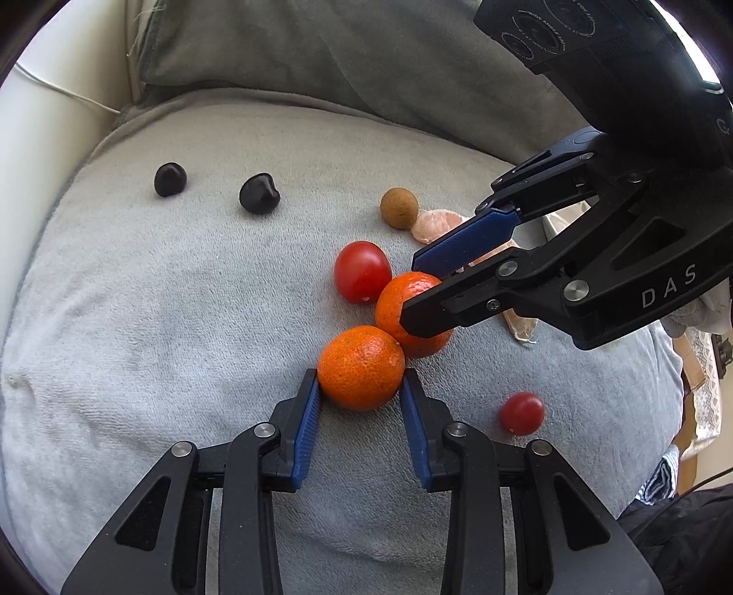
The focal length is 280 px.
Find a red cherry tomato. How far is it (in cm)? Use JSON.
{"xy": [362, 271], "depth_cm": 12.4}
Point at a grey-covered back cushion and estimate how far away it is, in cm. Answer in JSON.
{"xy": [467, 83], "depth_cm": 18.9}
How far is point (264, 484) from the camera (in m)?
0.062
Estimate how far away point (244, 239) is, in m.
0.136
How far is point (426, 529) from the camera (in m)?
0.091
